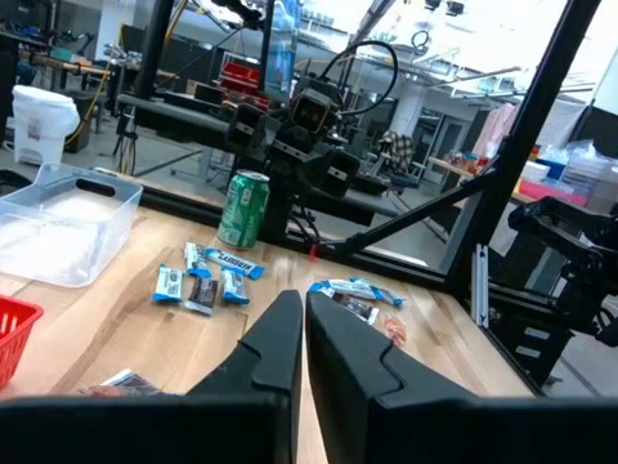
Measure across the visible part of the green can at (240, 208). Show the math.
Physical span ≈ 6.1 cm
Edge pixels: (225, 204), (263, 214)
Span in pixels = sqrt((263 - 225)^2 + (214 - 204)^2) = 39 px
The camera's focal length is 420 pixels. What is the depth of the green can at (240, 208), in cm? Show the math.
Depth = focal length * physical span / span in pixels = 420 * 6.1 / 39 = 65.7 cm
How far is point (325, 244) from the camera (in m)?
0.760
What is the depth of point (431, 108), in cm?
424.6
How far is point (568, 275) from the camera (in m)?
0.799
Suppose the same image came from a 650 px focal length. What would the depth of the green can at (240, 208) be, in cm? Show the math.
Depth = focal length * physical span / span in pixels = 650 * 6.1 / 39 = 101.7 cm
